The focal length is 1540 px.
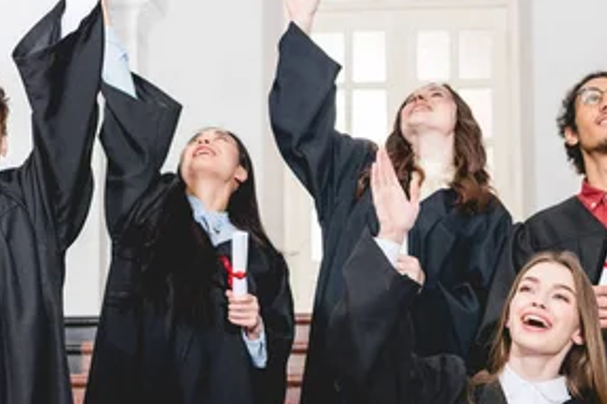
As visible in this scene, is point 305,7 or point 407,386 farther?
point 305,7

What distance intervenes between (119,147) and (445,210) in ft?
3.09

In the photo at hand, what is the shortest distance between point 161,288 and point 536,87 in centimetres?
541

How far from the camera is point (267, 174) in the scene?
30.5ft

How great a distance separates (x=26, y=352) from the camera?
3.20 metres

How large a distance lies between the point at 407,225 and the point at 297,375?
10.4 ft

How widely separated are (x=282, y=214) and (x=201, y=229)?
5.35 meters

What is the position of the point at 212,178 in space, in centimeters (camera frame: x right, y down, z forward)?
(-25, -6, 419)

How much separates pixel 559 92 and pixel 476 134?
4863 millimetres

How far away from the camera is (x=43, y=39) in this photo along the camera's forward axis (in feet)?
11.1

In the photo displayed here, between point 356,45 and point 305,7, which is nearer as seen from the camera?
point 305,7

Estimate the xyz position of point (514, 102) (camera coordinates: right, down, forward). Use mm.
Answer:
(1321, -621, 9592)

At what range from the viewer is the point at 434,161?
4.21 meters

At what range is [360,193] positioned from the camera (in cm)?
416

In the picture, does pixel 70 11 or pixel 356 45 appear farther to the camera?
pixel 356 45

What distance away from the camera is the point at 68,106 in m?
3.38

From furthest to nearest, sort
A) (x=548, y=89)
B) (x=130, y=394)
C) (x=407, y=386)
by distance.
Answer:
1. (x=548, y=89)
2. (x=130, y=394)
3. (x=407, y=386)

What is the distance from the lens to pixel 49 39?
3394 millimetres

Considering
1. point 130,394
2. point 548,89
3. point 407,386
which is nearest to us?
point 407,386

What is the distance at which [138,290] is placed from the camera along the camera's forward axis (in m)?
4.02

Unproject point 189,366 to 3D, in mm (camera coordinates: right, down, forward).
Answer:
(-291, 420, 3946)

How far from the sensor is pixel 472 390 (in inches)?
123

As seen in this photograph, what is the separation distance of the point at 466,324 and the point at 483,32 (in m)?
5.93
